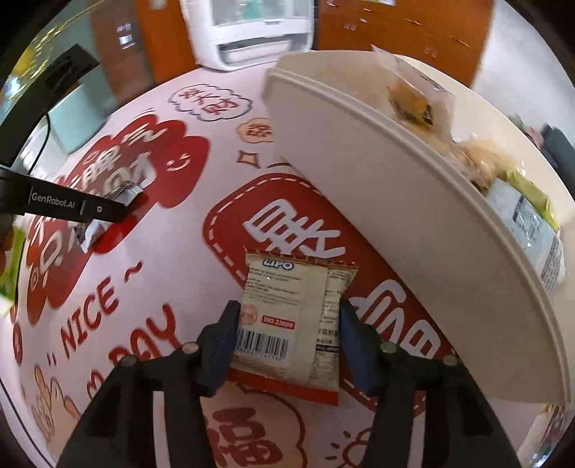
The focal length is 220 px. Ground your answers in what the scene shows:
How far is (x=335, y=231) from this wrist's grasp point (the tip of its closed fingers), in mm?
62

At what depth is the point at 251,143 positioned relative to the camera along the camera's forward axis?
201 millimetres

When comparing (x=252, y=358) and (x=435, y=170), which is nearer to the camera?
(x=435, y=170)

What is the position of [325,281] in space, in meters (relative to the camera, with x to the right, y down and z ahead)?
(0.020, 0.018, 0.116)

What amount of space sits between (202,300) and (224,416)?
0.243 feet

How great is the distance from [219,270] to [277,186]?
0.081m

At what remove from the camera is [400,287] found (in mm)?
131

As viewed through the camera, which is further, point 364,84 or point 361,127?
point 364,84

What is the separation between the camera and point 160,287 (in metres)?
0.133

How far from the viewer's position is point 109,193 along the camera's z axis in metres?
0.171

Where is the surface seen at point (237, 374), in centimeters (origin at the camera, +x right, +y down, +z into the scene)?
(-2.7, 6.8, 10.1)

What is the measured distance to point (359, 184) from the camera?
0.115 metres

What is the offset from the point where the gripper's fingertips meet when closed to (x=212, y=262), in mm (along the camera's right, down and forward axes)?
(-52, -27, 12)

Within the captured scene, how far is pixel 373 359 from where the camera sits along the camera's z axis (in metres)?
0.072

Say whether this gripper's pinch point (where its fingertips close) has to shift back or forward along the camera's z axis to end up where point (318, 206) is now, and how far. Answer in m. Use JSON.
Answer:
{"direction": "forward", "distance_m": 0.033}

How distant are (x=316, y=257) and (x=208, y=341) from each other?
86 millimetres

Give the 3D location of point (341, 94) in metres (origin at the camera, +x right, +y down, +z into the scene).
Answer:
(0.025, -0.073, 0.083)

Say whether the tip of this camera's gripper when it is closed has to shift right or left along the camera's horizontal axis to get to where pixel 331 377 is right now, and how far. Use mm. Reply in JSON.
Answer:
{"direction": "right", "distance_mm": 21}

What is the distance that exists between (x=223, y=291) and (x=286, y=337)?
51 millimetres

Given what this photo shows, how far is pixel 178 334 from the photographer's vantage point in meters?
0.118

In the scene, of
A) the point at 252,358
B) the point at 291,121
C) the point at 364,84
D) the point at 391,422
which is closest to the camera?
the point at 391,422

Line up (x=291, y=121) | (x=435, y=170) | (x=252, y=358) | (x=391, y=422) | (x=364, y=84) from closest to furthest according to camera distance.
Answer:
(x=391, y=422)
(x=435, y=170)
(x=252, y=358)
(x=291, y=121)
(x=364, y=84)

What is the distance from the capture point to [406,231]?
0.103 metres

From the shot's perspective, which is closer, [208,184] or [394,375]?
[394,375]

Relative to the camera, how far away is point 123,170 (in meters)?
0.196

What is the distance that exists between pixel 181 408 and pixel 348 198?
0.451ft

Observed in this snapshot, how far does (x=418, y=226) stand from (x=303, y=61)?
0.162m
